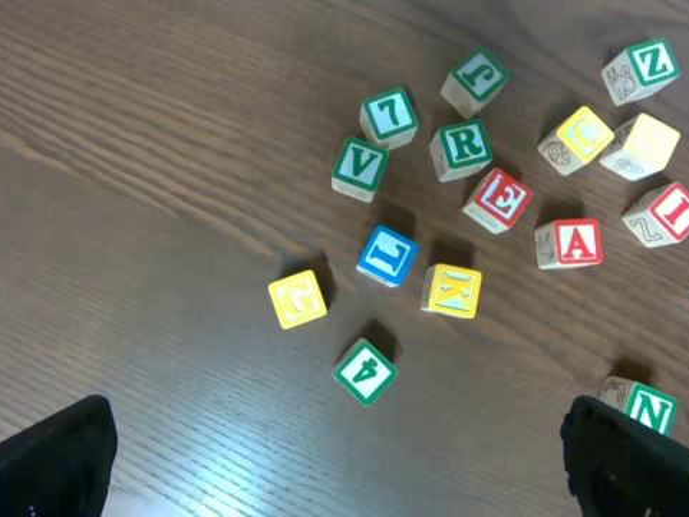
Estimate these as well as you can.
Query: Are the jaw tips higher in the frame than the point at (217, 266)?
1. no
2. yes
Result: 1
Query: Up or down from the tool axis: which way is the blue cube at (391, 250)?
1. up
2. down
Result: 2
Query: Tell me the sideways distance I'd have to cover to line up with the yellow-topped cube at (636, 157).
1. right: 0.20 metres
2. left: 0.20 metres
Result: 1
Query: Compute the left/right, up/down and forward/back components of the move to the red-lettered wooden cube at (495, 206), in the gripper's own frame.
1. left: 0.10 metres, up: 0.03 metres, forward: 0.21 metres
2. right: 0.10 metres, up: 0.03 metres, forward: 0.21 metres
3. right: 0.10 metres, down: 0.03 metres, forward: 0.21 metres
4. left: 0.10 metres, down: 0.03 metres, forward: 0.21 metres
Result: 3
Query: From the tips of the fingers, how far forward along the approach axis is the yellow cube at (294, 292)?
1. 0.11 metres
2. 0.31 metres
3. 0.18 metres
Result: 3
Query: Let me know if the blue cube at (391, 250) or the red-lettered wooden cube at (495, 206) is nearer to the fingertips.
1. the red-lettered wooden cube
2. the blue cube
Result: 2
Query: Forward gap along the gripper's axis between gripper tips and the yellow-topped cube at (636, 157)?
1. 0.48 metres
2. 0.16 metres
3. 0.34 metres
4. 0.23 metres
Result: 4
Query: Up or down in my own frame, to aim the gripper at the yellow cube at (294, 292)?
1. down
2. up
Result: 1
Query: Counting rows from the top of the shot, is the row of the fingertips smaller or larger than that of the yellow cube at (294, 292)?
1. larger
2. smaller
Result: 1
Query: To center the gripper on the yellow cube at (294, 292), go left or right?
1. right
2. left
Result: 2
